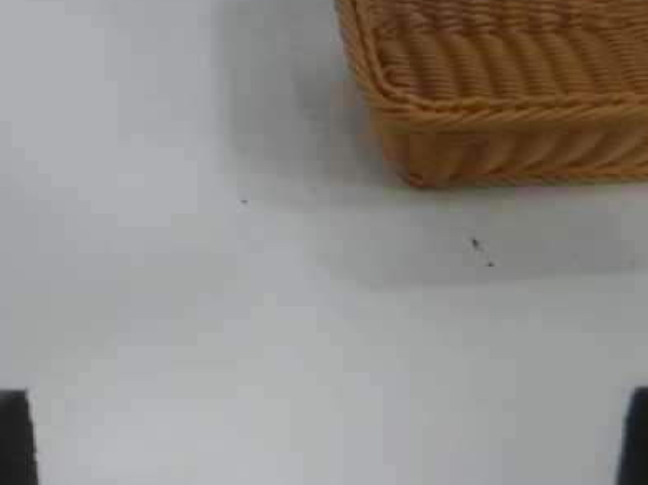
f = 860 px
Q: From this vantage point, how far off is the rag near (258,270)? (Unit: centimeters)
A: The camera can't see the rag from here.
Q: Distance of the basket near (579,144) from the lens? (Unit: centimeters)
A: 35.6 cm
